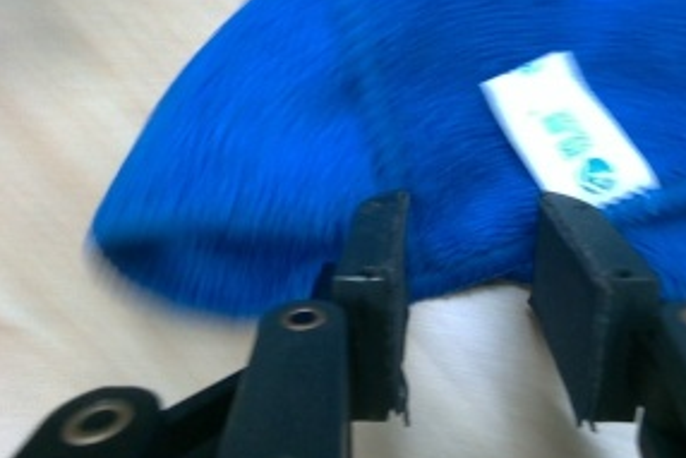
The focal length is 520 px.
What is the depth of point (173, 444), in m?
0.060
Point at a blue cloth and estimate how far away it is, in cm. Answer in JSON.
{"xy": [322, 111], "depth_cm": 9.8}
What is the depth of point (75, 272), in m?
0.117
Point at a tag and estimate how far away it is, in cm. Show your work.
Pixel: (584, 159)
Edge pixels: (521, 67), (610, 200)
Span in the image = √((610 - 521)² + (200 - 67)²) = 160 px
Actual span ≈ 3.1 cm
Depth = focal length · actual span / span in the image = 520 · 3.1 / 160 = 10.1 cm
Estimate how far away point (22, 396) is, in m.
0.105
